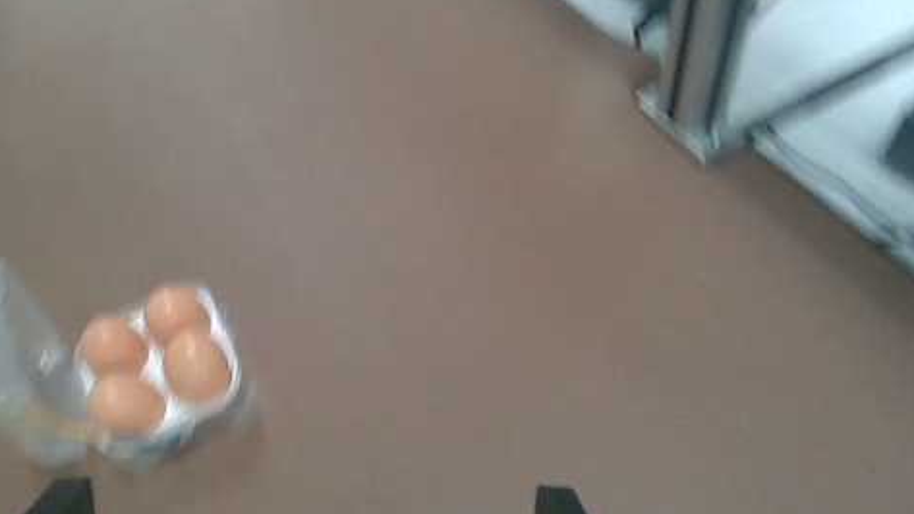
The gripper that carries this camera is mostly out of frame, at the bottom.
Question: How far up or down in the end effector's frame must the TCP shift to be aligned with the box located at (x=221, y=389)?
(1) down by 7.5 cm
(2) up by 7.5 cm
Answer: 1

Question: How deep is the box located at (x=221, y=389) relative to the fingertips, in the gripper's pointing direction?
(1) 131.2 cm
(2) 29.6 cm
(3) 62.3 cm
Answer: 2

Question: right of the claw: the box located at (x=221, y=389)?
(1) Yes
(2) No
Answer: 2

